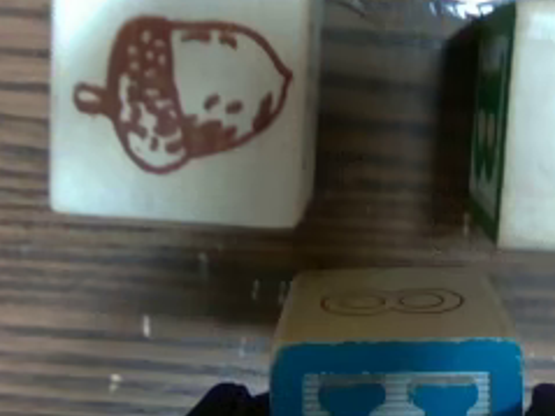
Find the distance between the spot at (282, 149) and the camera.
about 87 millimeters
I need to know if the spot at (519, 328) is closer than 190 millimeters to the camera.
yep
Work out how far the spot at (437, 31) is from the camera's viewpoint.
about 111 millimeters
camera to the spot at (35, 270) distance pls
about 126 millimeters
